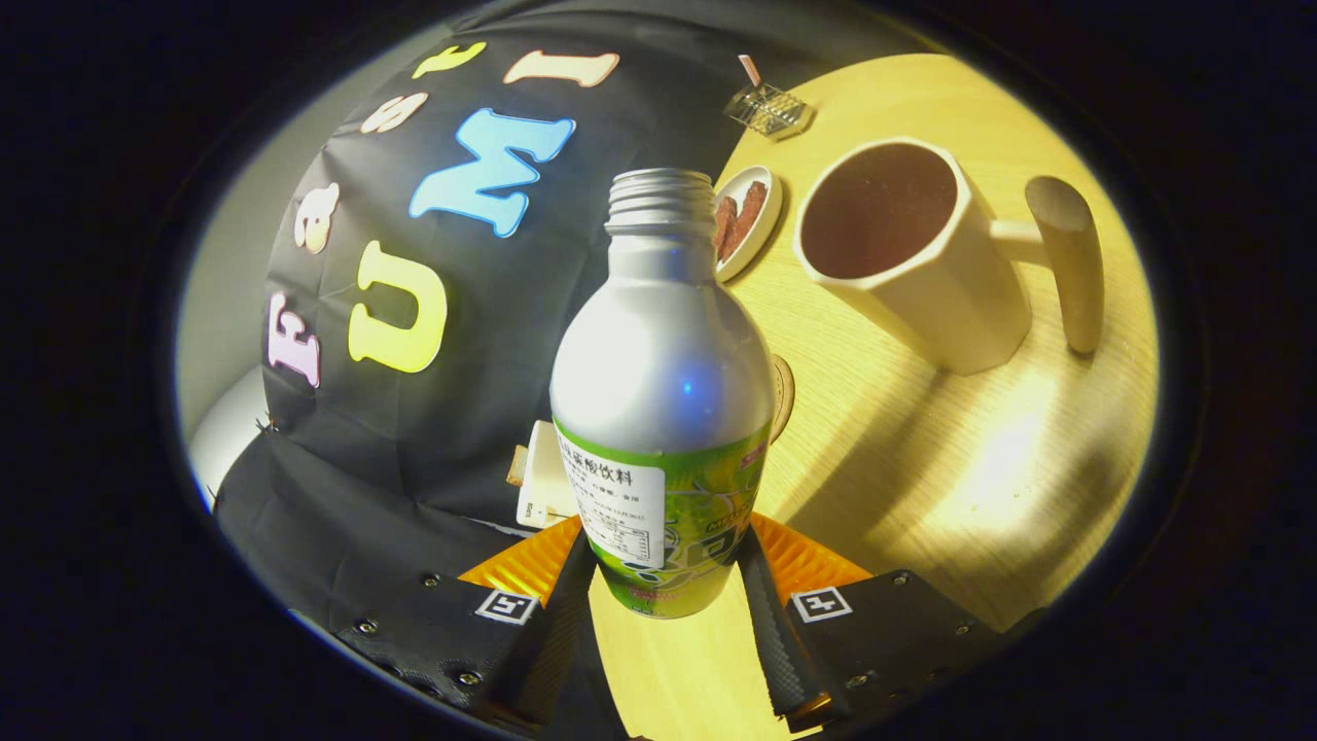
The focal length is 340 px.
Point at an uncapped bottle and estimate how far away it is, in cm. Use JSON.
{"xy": [664, 391], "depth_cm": 7.0}
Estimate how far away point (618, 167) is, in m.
0.55
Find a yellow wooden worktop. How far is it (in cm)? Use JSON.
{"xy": [925, 463], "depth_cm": 14.5}
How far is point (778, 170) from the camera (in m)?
0.38
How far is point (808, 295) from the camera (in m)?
0.28
